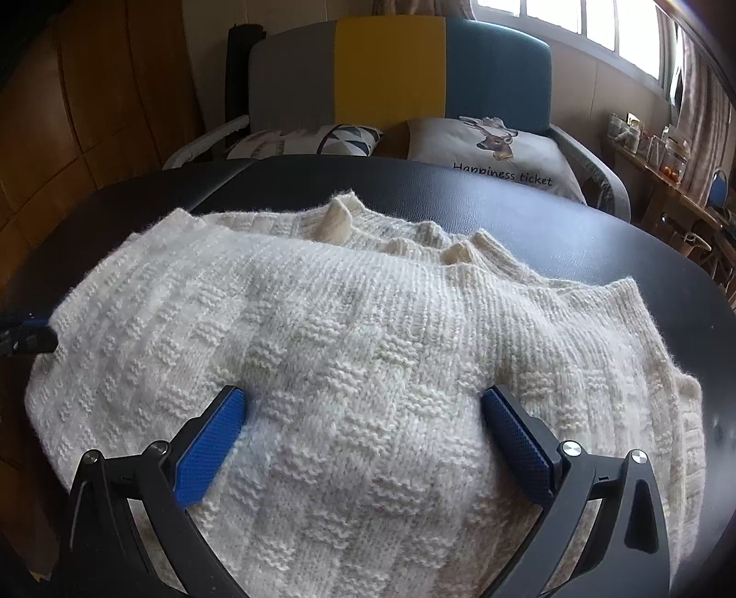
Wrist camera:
Operator: In terms of depth, which comes first from the camera: the sofa at (396, 69) or the cream knit sweater at (350, 368)?
Robot: The cream knit sweater.
Operator: In terms of depth, which comes first from the camera: the black counter at (575, 230) or the surface at (267, 418)?
Robot: The surface at (267, 418).
Operator: In terms of depth, which comes first from the camera: the surface at (403, 166) or the surface at (411, 87)?
Robot: The surface at (403, 166).
Operator: In terms of depth, which comes first from the camera: the surface at (324, 466) or the surface at (309, 269)?
Robot: The surface at (324, 466).
Operator: In terms of depth, which comes first from the camera: the surface at (359, 178) or the surface at (336, 527)?
Robot: The surface at (336, 527).
Operator: How far are the cream knit sweater at (350, 368) and the black counter at (575, 230) from each other?
Robot: 30.4 centimetres.
